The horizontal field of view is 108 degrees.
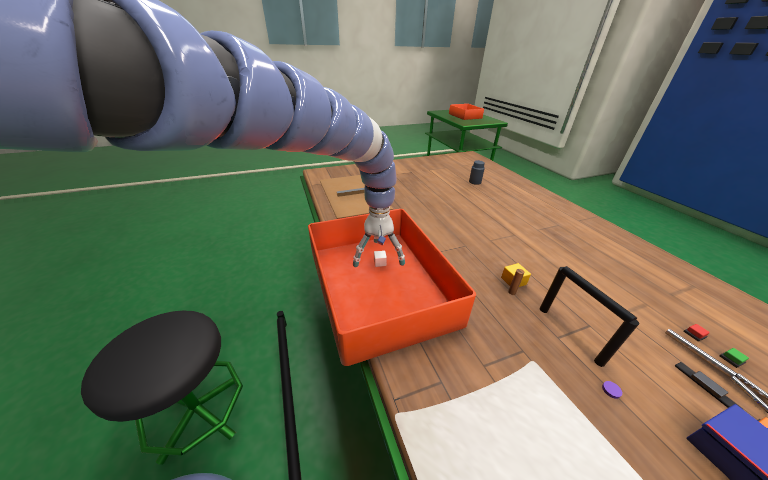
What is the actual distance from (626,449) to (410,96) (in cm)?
604.2

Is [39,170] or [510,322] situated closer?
[510,322]

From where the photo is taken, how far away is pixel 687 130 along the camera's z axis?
8.949 ft

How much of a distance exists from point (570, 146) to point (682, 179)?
1115 millimetres

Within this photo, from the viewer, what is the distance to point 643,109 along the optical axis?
334.3 centimetres

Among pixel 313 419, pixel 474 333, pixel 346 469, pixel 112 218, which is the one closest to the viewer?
pixel 474 333

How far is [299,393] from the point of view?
139.7cm

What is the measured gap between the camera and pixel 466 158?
6.369ft

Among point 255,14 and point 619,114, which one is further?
point 255,14

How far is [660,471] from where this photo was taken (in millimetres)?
531

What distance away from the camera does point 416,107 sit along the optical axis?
580.3 centimetres

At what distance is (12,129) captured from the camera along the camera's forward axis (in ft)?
0.530

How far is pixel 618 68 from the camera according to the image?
2.915 meters

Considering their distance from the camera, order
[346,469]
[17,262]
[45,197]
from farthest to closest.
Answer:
[45,197], [17,262], [346,469]

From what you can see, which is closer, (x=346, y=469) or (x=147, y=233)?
(x=346, y=469)

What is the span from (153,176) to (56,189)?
90.4 cm

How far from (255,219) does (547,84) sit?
3806mm

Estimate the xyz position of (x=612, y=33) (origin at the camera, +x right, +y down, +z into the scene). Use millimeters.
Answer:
(2340, -2115, 2899)

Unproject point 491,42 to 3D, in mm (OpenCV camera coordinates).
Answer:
(1617, -2970, 4258)

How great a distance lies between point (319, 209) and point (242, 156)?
11.526 feet

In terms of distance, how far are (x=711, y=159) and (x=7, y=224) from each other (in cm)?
647.1

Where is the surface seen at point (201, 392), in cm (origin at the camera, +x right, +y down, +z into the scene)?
(-89.7, 75.0, 139.2)

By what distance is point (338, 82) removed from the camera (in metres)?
5.059
